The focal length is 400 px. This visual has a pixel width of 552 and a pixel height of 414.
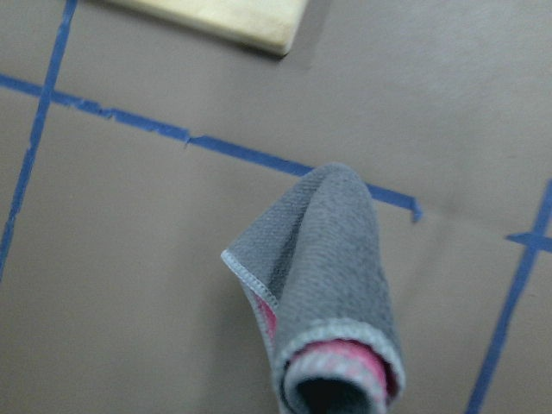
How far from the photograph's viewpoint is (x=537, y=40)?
281 millimetres

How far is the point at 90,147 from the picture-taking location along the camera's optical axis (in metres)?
0.33

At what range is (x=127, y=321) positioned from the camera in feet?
1.07

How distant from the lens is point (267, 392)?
31.2cm

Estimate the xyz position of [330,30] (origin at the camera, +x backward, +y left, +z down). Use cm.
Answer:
(-29.9, -4.0, -13.2)

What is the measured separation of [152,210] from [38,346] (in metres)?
0.15

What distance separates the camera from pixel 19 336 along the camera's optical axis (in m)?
0.34

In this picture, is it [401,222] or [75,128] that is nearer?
[401,222]

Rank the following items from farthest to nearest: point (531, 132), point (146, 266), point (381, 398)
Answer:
point (146, 266) > point (531, 132) > point (381, 398)

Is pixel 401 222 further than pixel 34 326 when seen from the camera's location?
No

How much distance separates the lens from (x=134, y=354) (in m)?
0.33

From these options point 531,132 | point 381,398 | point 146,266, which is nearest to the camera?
point 381,398

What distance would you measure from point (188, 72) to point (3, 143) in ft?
0.56

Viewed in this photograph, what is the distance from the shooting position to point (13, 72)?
0.33 metres

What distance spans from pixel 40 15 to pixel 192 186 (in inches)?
7.61

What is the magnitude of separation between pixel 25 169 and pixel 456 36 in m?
0.36

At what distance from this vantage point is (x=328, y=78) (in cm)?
30.1

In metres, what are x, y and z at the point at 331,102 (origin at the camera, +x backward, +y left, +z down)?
(-0.301, -0.041, -0.078)

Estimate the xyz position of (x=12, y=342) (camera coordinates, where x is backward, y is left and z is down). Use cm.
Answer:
(-33.9, 22.6, 11.7)

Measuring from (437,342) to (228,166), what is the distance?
0.21m

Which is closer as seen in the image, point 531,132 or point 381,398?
point 381,398

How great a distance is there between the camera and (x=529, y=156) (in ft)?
0.93

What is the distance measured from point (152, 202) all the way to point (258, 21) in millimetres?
160
